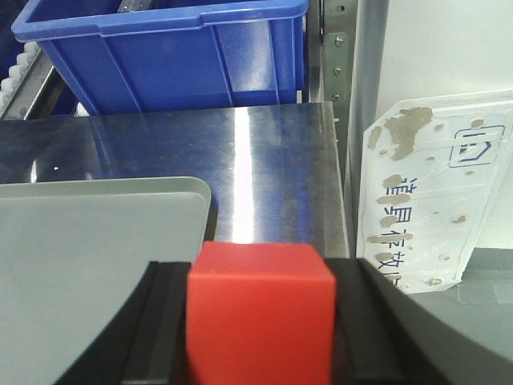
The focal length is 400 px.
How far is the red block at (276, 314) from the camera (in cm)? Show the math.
Physical size: about 3.1 cm
Edge pixels: (187, 313), (333, 316)
Apparent size = sqrt((333 - 187)^2 + (316 - 313)^2) = 146 px
Depth = focal length * physical size / apparent size = 400 * 3.1 / 146 = 8.5 cm
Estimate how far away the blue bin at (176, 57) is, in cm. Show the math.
Physical size: about 30.9 cm
Edge pixels: (50, 57), (303, 57)
Apparent size = 303 - 50 = 253 px
Depth = focal length * physical size / apparent size = 400 * 30.9 / 253 = 48.9 cm
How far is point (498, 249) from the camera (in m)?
1.057
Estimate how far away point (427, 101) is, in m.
0.731
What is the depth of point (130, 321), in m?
0.085
